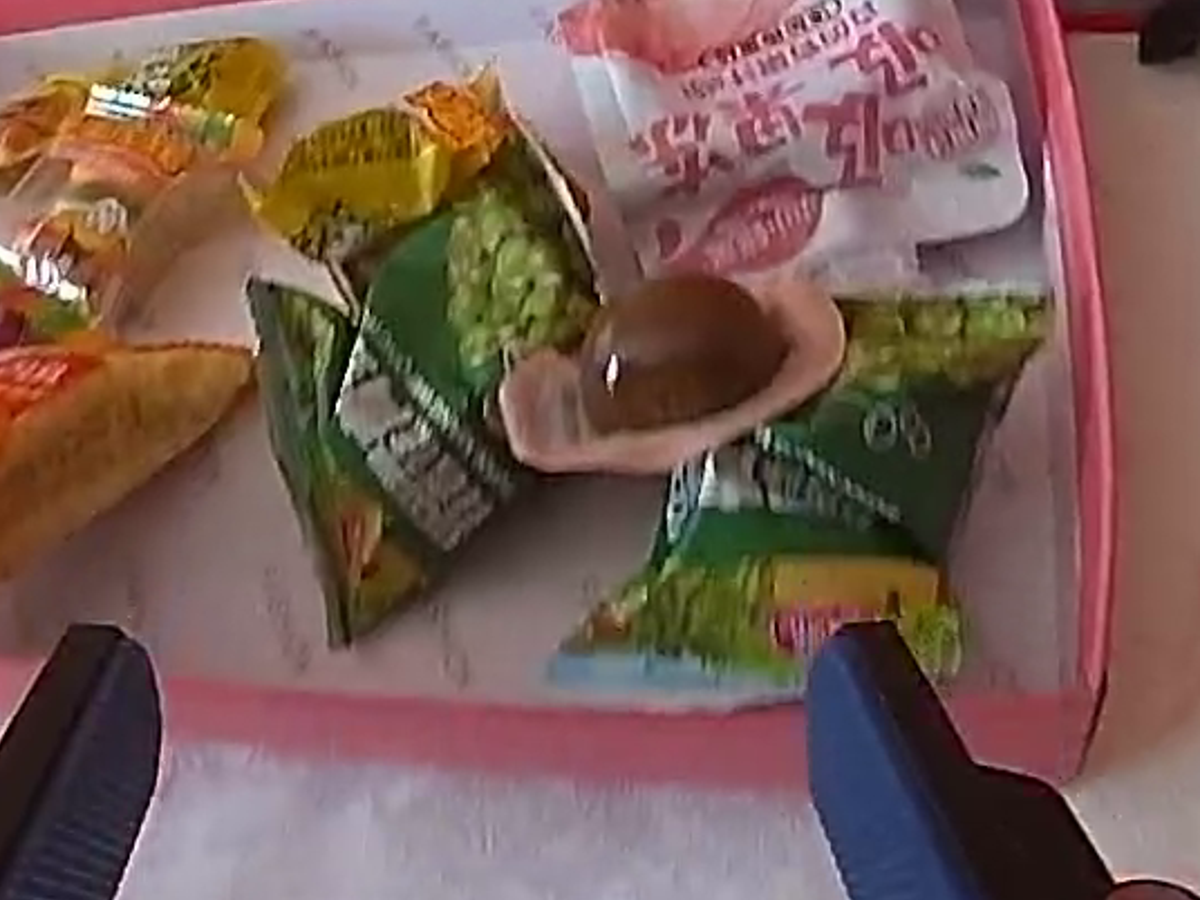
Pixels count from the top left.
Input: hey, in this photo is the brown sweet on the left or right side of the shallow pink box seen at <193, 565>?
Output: Right.
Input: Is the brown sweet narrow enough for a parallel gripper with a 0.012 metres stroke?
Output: No.
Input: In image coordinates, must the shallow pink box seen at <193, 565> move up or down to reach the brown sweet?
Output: Up.
